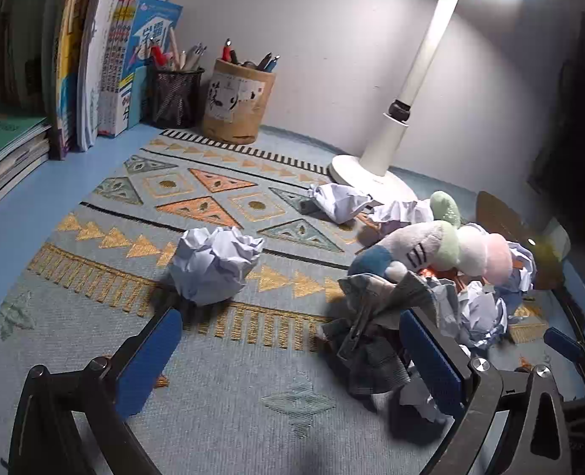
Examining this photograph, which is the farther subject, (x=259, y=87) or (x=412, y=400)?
(x=259, y=87)

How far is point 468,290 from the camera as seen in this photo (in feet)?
0.574

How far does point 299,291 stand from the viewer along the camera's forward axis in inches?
8.04

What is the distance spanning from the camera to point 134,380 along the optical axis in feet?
0.205

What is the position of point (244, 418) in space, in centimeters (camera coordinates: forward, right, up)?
(11.8, -2.7, -10.1)

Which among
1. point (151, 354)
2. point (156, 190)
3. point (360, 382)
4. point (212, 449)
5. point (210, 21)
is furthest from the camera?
point (210, 21)

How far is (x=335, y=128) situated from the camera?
45.2cm

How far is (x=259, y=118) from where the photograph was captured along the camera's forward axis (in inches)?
14.69

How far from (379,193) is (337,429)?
0.315m

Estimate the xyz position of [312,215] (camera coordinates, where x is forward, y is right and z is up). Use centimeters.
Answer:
(29.4, 2.3, 2.5)

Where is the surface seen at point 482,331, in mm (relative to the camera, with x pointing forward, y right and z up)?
(153, 148, -74)

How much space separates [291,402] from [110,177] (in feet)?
0.913

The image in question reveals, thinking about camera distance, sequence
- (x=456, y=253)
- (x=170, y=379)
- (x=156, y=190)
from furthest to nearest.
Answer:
1. (x=156, y=190)
2. (x=456, y=253)
3. (x=170, y=379)

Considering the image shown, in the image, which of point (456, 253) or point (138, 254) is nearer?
point (138, 254)

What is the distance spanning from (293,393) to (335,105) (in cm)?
44.5

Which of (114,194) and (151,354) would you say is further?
(114,194)

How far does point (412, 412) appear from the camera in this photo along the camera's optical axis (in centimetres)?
14.4

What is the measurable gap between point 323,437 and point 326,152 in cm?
45.0

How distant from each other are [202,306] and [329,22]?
17.87 inches

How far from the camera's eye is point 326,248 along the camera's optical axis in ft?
0.842

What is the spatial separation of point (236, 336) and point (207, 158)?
0.247 m

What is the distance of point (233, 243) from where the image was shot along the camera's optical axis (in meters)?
0.151

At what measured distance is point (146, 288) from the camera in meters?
0.159
